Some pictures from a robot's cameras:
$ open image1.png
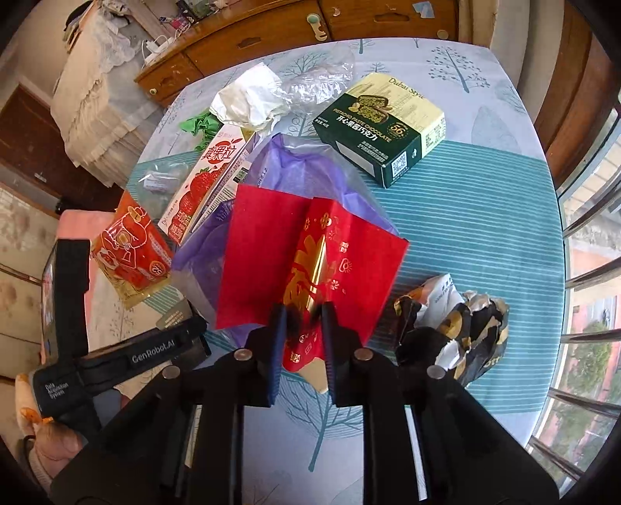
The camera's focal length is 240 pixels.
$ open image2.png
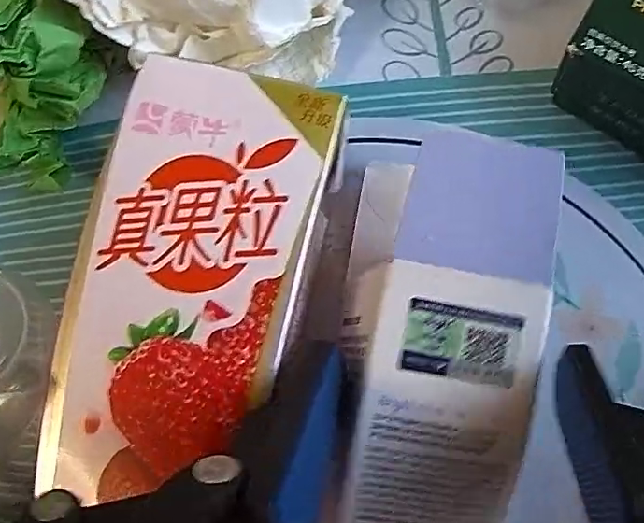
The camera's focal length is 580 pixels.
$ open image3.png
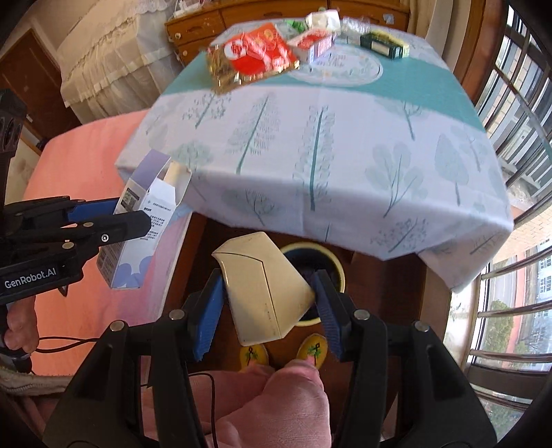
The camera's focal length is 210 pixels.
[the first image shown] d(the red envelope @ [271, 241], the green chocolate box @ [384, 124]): 0.14 m
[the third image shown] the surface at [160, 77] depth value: 1.00 m
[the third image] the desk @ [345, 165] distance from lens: 0.23 m
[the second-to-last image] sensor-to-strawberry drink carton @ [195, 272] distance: 0.12 m
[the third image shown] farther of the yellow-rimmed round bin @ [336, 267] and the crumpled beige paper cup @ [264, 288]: the yellow-rimmed round bin
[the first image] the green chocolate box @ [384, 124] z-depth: 0.17 m
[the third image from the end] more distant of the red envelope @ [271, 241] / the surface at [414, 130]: the surface at [414, 130]
